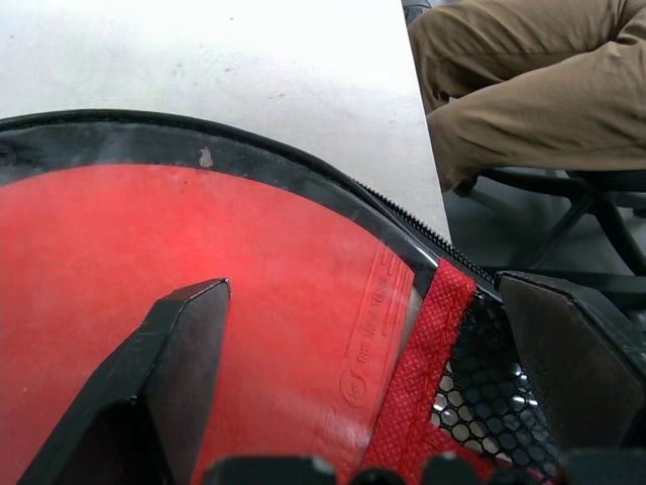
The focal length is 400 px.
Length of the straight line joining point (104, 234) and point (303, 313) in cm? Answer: 6.5
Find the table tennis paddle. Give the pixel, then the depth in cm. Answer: (151, 232), 12.1 cm
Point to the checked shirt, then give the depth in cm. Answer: no checked shirt visible
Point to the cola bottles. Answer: not in the image
